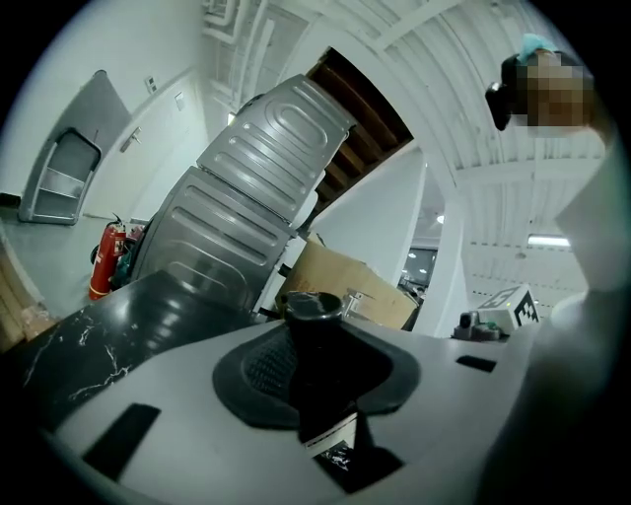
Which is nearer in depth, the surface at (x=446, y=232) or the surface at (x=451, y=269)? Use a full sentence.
Of the surface at (x=446, y=232) and the surface at (x=451, y=269), the camera is closer to the surface at (x=451, y=269).
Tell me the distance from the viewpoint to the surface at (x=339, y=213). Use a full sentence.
The surface at (x=339, y=213) lies at roughly 2.05 m from the camera.
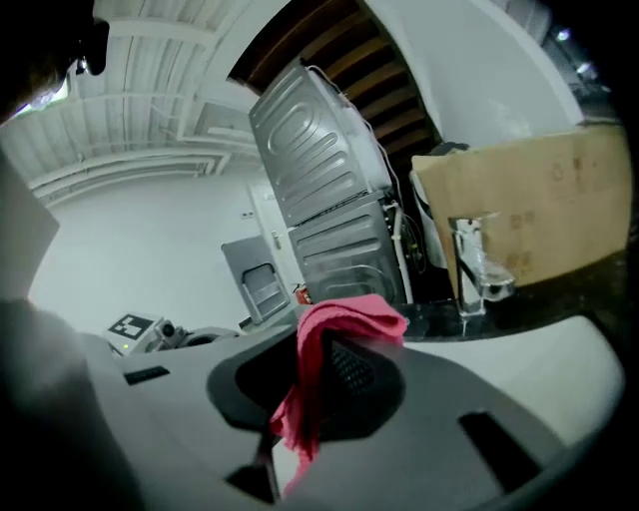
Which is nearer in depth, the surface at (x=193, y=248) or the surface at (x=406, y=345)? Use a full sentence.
Of the surface at (x=193, y=248) and the surface at (x=406, y=345), the camera is closer to the surface at (x=406, y=345).
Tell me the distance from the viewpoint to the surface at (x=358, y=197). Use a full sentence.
The surface at (x=358, y=197) lies at roughly 0.55 m from the camera.
